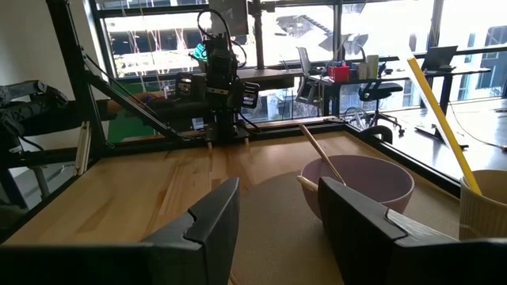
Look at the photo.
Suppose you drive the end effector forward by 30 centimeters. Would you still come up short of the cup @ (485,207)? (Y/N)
N

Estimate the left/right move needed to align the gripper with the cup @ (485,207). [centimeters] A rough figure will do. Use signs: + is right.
+20

